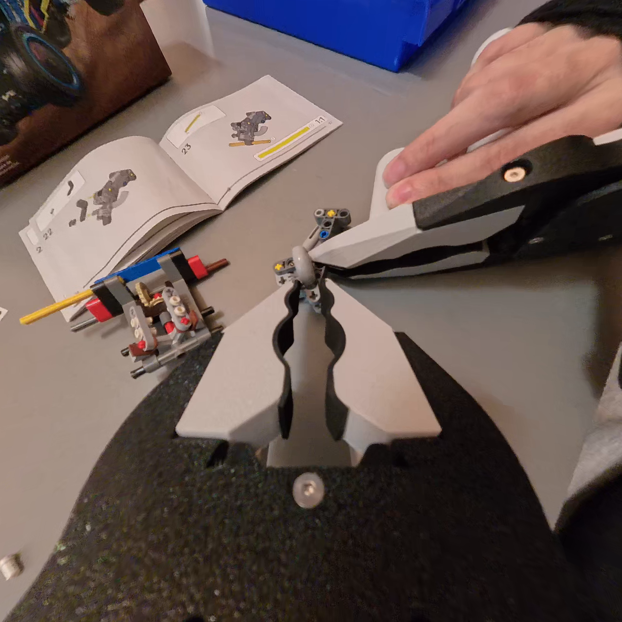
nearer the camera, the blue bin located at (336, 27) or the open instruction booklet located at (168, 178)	open instruction booklet
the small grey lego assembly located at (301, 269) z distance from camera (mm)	137
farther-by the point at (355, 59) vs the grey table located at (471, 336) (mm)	100
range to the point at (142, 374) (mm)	150
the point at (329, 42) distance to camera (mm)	263
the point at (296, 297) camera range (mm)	136
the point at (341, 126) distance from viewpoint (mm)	231
